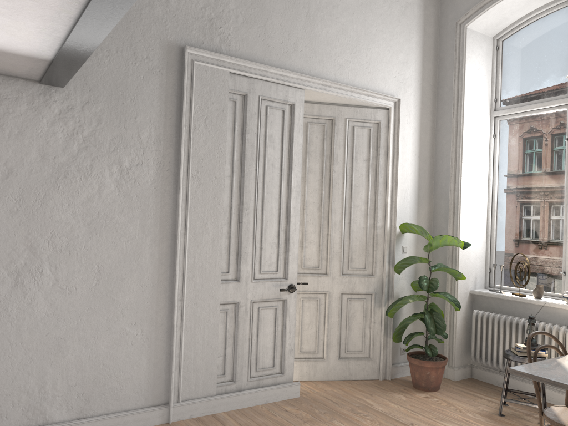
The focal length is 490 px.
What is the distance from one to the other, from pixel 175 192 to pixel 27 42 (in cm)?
154

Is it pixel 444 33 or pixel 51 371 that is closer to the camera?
pixel 51 371

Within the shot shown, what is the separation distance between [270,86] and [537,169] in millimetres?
2874

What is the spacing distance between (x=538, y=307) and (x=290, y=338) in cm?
241

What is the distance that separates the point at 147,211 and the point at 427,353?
2928 mm

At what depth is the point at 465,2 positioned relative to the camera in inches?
206

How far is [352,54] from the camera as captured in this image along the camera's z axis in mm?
4820

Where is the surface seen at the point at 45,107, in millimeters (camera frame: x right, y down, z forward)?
(-1613, -740, 3330)

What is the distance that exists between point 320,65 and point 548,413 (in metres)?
3.33

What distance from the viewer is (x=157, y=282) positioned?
3.77 meters

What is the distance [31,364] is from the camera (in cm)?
330

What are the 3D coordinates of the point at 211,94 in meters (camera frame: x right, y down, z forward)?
(-0.59, -1.00, 4.00)

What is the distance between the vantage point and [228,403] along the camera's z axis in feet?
13.4

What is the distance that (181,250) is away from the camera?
12.7ft

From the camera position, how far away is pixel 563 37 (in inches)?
191

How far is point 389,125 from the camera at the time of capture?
16.8 ft

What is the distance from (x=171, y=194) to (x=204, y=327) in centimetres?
111

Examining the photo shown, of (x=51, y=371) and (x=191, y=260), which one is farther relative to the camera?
(x=191, y=260)

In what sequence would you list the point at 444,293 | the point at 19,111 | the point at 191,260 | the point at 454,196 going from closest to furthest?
1. the point at 19,111
2. the point at 191,260
3. the point at 444,293
4. the point at 454,196

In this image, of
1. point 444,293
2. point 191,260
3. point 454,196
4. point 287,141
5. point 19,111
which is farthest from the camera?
point 454,196

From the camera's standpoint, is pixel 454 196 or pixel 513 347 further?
pixel 454 196

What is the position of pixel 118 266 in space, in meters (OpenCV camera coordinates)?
(-1.21, 0.36, 3.61)

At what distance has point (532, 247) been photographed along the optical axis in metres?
5.05
